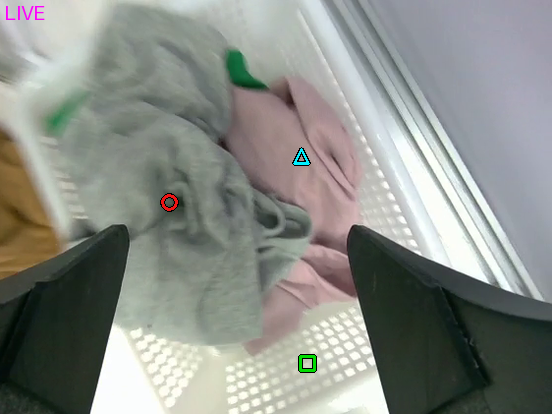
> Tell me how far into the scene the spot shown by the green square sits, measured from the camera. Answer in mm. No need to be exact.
343 mm
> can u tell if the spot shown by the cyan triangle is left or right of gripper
Right
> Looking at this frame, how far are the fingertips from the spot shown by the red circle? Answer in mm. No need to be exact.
132 mm
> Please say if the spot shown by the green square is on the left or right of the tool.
Right
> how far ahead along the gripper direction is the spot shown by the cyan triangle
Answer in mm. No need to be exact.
140 mm
